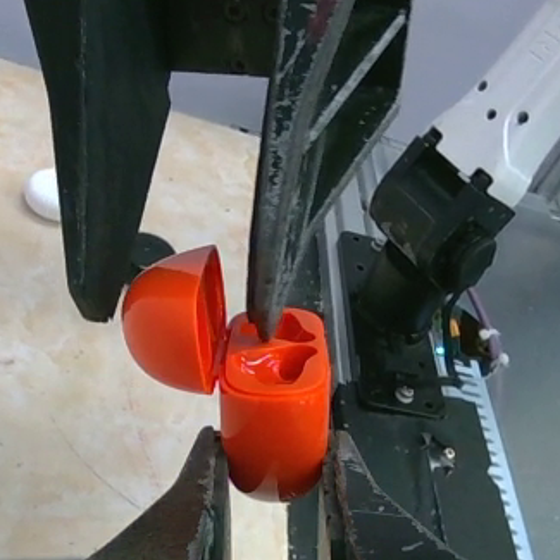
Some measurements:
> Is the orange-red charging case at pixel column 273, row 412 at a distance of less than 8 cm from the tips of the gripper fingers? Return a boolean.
True
